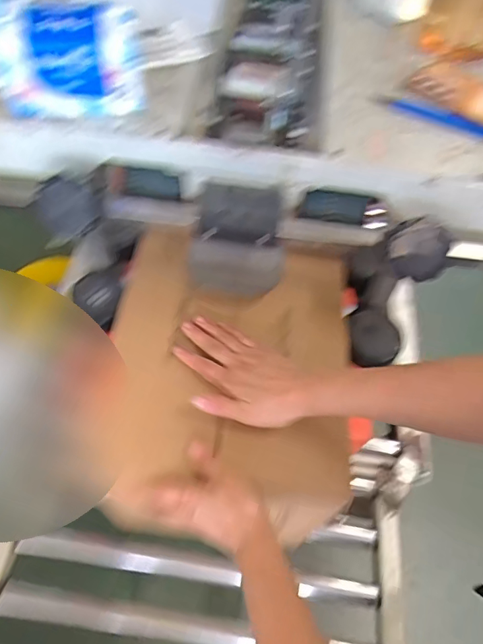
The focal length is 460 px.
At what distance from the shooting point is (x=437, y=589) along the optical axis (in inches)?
42.07

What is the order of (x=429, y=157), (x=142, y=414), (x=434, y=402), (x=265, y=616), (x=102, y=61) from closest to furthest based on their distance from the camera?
(x=265, y=616)
(x=434, y=402)
(x=102, y=61)
(x=429, y=157)
(x=142, y=414)

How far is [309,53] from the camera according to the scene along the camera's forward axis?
61.3 cm

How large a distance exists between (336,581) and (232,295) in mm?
449

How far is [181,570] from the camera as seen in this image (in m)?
0.651

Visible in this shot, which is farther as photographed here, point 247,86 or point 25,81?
point 247,86

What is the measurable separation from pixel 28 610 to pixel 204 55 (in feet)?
2.525

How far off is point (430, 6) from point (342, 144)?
12.57 inches

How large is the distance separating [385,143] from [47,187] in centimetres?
37.1

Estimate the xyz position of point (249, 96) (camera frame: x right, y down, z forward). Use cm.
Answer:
(0.9, -28.5, 57.9)

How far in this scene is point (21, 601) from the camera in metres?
0.605

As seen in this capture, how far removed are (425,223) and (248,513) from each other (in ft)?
1.065

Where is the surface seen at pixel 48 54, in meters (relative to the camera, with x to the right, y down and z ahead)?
(-0.195, -0.270, 0.458)

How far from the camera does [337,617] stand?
2.100 ft

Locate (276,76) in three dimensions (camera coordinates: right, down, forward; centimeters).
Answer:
(4.5, -32.2, 60.2)

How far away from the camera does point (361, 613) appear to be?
2.120ft

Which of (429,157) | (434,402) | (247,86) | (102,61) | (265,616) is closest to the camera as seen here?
(265,616)

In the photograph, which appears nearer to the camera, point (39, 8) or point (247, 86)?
point (39, 8)

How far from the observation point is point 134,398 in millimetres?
813

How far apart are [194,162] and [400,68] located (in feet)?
1.081

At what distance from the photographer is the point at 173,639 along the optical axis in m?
0.606

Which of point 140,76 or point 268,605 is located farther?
point 140,76

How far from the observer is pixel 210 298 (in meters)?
0.543
